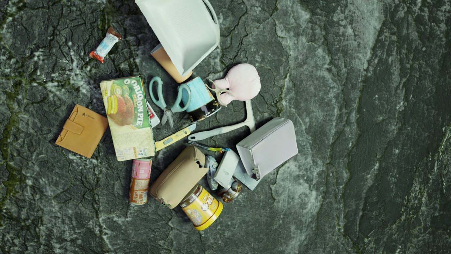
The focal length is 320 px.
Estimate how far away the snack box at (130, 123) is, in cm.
95.0
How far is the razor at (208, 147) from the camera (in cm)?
106.8
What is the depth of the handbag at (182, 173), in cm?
100.6
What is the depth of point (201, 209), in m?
1.007
